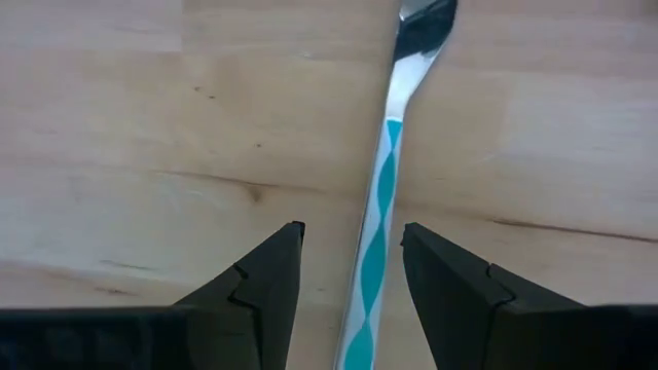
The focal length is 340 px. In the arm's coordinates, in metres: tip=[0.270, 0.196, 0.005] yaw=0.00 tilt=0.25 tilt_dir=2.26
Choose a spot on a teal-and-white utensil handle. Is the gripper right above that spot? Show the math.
Teal-and-white utensil handle: pixel (357, 348)
Going straight down, the gripper lands at: (362, 231)
Error right in the image ≈ -0.001 m
Error up in the image ≈ -0.046 m
Image right, in the arm's axes = (cos(yaw), sin(yaw)) = (cos(0.00), sin(0.00)) = (1.000, 0.000)
Image up, in the arm's axes = (-sin(yaw), cos(yaw)) = (0.000, 1.000)
Move = error right * image right + error up * image up = -0.001 * (1.000, 0.000) + (-0.046) * (0.000, 1.000) = (-0.001, -0.046) m
New position = tip + move = (0.270, 0.196) + (-0.001, -0.046) = (0.269, 0.150) m
Distance to move = sqrt((-0.001)^2 + (-0.046)^2) = 0.046 m
Lined up (within 0.02 m)? 0.046 >= 0.02, so no
